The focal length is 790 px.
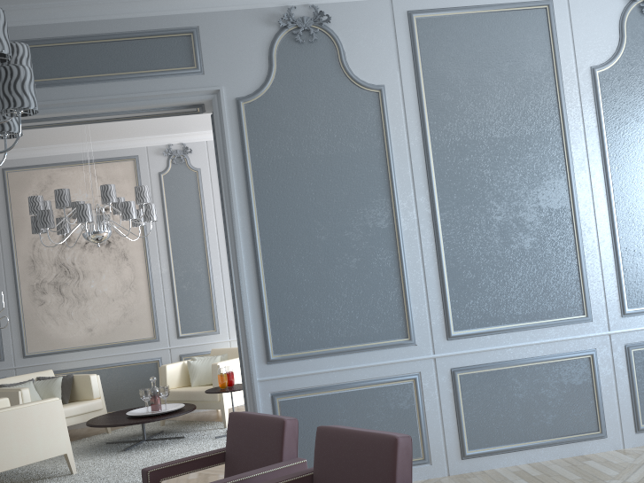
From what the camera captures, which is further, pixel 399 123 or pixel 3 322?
pixel 3 322

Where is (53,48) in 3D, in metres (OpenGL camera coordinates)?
(-1.41, 1.01, -4.18)

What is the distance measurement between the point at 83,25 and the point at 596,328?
326 centimetres

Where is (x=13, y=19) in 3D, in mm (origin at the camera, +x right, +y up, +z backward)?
(-1609, 1159, -4156)

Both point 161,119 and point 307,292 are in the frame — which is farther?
point 161,119

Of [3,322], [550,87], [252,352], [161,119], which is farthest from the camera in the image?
[3,322]

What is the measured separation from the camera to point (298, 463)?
3.03m

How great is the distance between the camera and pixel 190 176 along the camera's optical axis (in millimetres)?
7842

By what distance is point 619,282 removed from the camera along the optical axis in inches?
175

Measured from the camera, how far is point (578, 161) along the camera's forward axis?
447cm

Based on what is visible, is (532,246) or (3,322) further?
(3,322)

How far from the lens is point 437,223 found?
4.34 m

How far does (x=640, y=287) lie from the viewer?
14.7ft

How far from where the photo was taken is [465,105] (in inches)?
174

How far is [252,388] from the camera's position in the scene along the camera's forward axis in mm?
4203

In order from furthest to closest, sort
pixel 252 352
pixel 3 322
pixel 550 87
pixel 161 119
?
pixel 3 322 → pixel 161 119 → pixel 550 87 → pixel 252 352

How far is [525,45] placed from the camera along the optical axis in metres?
4.48

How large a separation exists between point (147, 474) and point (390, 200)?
1.97 metres

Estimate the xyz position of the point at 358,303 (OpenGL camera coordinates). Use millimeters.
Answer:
(199, -339, -4279)

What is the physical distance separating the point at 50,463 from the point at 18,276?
2.29 m

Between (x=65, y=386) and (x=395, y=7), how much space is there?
4592 mm

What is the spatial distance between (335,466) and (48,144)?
581 centimetres

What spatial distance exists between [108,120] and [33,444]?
2.33 m
